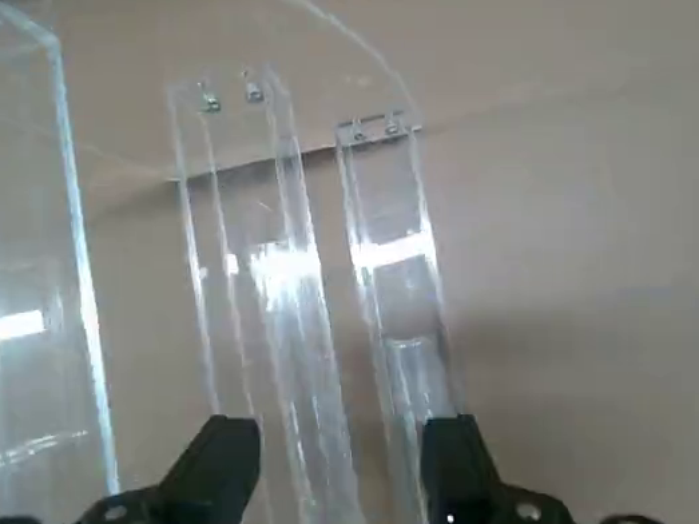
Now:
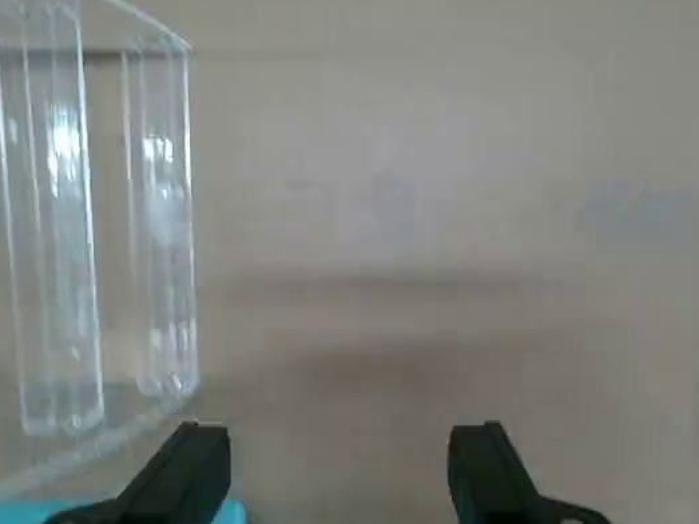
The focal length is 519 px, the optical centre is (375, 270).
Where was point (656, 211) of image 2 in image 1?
out of view
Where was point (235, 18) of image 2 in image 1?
[480, 71]
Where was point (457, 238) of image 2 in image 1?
out of view
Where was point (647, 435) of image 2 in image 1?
out of view
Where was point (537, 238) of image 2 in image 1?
out of view
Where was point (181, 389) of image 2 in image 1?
out of view
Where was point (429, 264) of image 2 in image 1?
out of view
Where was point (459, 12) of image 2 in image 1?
out of view
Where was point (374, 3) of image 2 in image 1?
[694, 0]
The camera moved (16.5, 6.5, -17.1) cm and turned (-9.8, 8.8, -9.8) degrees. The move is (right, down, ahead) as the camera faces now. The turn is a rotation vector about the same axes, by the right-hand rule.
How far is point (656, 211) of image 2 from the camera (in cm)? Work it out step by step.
Match in image 1: out of view, so can't triangulate
Estimated depth ≈ 48.4 cm
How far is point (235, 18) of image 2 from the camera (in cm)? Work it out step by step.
Match in image 1: (480, 71)
Lens distortion: small
Without the rotation = (480, 71) rotated by (9.8, -8.8, 9.8) degrees = (446, -16)
Shift in x = 446 − 235 = 211 px
Pixels from centre = 446 − 375 = 71 px
Depth = (focal length × move right − pixels from centre × move ahead) / shift = (519 × 16.5 − 71 × (-17.1)) / 211 = (8563.5 − (-1214.1)) / 211 = 9777.6 / 211 = 46.3 cm
